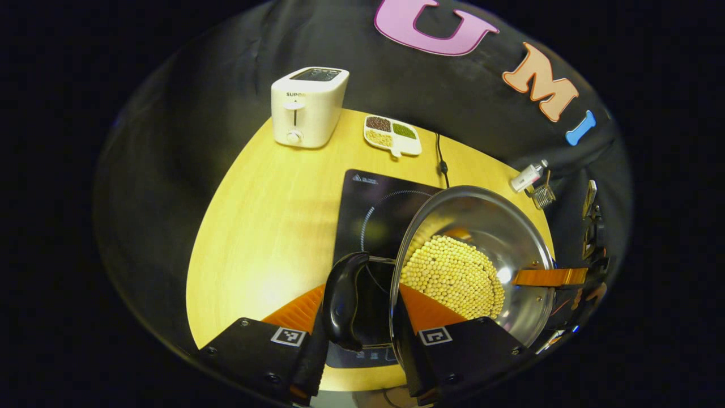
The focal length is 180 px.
- If I'm looking through this camera, how far away is pixel (459, 237)? I need it in millimetres.
- 226 mm
- If I'm looking through this camera, how far away is pixel (261, 130)? I need it in millimetres.
- 346 mm
- If I'm looking through this camera, how far away is pixel (209, 185)? I need it in millimetres.
- 451 mm
- If I'm looking through this camera, how far away is pixel (409, 147)? I need it in millimetres.
- 431 mm
